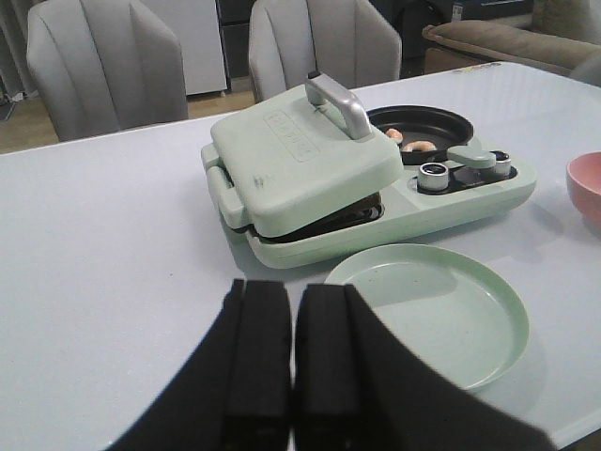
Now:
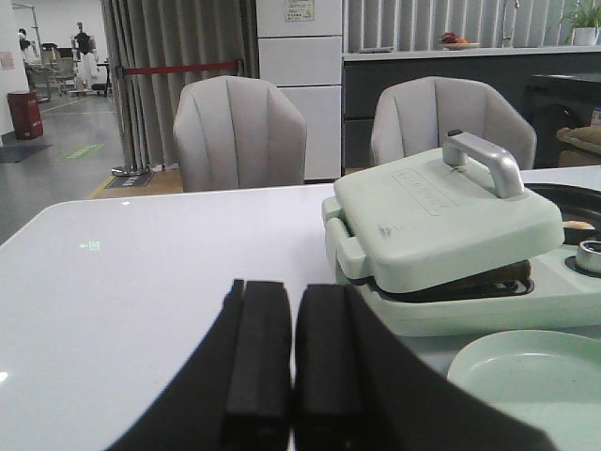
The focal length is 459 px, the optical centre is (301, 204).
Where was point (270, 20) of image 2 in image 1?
out of view
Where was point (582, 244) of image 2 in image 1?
[422, 168]
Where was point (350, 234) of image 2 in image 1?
[230, 182]
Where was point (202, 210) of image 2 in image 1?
[79, 163]
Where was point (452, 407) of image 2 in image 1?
on the gripper
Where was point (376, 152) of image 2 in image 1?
[254, 71]
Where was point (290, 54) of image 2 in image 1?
out of view
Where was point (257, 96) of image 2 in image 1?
[119, 13]
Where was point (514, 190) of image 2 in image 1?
[363, 131]
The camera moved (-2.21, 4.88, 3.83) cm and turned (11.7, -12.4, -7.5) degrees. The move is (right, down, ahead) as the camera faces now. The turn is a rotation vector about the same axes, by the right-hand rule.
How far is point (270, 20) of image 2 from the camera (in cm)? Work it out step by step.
Same point in image 1: out of view, so can't triangulate
Estimated depth ≈ 312.0 cm
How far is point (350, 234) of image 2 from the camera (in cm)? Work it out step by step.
Same point in image 1: (230, 182)
Lens distortion: small
With the camera's turn undone = (230, 182) rotated by (-11.7, 12.4, 7.5) degrees = (327, 274)
Disparity in y = 274 − 234 = 40 px
Pixels from centre = 274 − 204 = 70 px
Depth = (focal length × move down − pixels from centre × move ahead) / disparity = (459 × 4.88 − 70 × 3.83) / 40 = (2239.92 − 268.1) / 40 = 1971.82 / 40 = 49.3 cm
